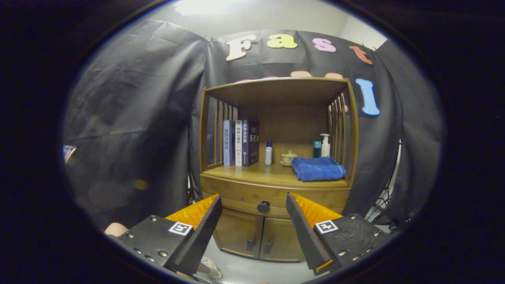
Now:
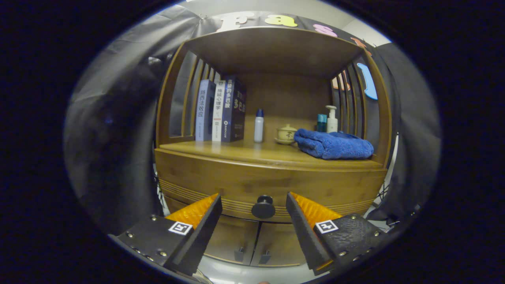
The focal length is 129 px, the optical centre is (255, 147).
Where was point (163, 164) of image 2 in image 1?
[205, 183]
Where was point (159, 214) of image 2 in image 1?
hidden
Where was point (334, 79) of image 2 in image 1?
[329, 106]
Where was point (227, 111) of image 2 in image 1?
[245, 144]
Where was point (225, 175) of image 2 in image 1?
[244, 190]
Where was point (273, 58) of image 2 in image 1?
[276, 97]
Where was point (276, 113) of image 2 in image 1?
[283, 141]
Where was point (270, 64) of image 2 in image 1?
[275, 101]
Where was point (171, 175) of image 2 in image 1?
[211, 189]
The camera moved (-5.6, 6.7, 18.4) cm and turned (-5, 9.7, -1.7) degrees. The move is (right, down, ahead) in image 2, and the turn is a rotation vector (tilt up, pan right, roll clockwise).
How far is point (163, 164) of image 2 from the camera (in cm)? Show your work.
In image 1: (205, 183)
Lens distortion: too large to triangulate
Depth by eye ≈ 23.9 cm
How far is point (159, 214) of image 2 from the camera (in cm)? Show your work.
In image 1: hidden, so can't triangulate
Depth by eye ≈ 51.1 cm
